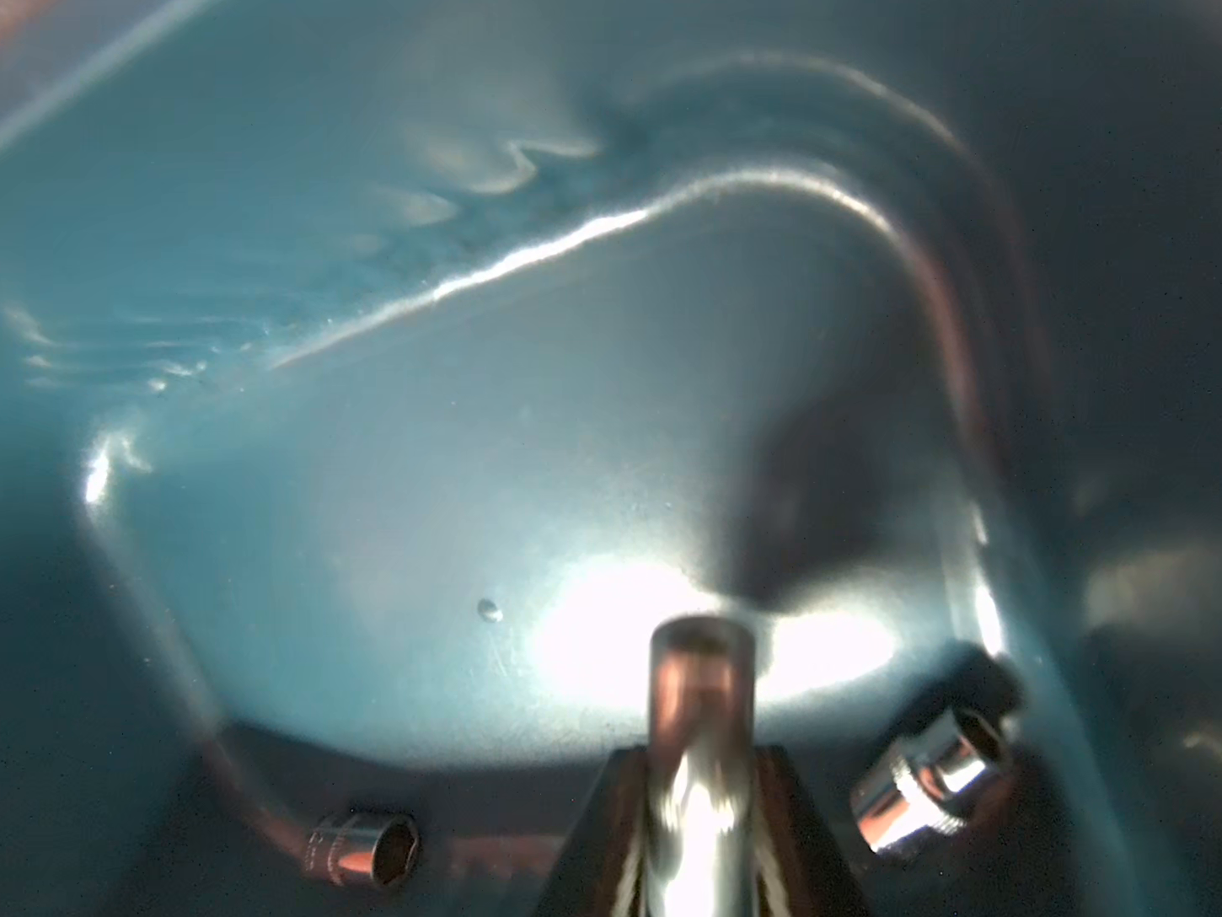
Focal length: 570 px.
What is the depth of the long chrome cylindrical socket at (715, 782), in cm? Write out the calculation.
True size ≈ 1.5 cm
Edges: (648, 781), (753, 784)
Size in the image = sqrt((753 - 648)^2 + (784 - 781)^2) = 105 px
Distance from the camera = focal length * true size / size in the image = 570 * 1.5 / 105 = 8.1 cm
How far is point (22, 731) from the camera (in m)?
0.140
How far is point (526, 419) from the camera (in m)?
0.116
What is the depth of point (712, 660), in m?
0.082
